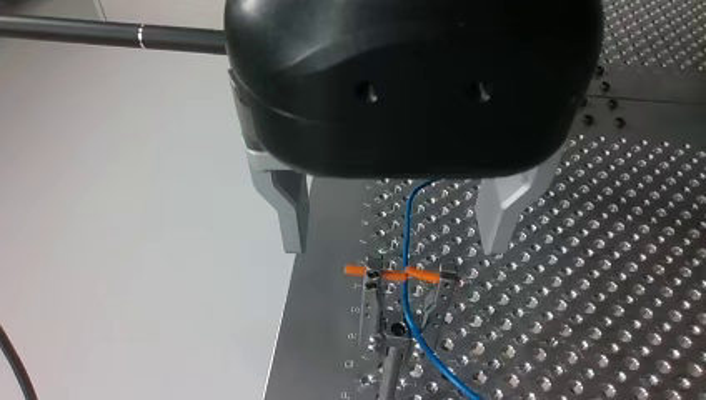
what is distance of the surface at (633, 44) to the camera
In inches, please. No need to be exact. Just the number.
23
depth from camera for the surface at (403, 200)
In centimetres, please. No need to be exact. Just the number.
42
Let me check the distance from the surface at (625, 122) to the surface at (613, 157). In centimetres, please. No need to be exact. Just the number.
6
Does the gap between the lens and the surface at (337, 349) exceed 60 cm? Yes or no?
no
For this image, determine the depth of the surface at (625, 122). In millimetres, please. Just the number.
497
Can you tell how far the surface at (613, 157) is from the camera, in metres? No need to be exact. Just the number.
0.46
